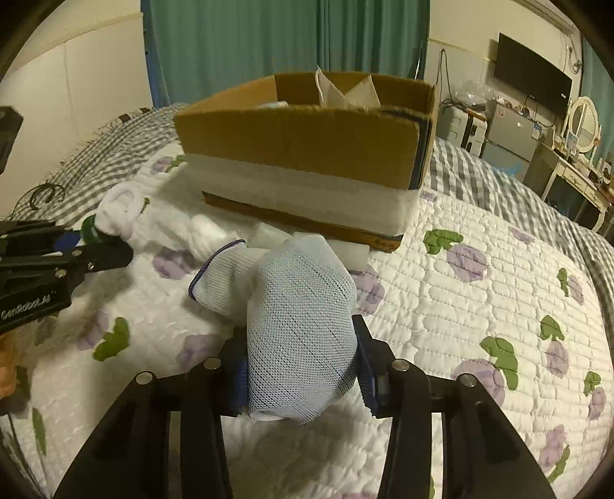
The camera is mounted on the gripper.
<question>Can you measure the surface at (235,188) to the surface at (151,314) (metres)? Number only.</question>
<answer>0.132</answer>
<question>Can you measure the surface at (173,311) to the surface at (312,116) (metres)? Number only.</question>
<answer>0.174</answer>
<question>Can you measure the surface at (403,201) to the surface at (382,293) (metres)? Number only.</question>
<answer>0.069</answer>
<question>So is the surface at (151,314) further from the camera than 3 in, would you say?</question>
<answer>Yes</answer>
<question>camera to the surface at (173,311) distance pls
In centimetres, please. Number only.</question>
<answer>16.6</answer>
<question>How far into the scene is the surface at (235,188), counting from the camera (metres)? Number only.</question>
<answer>0.199</answer>
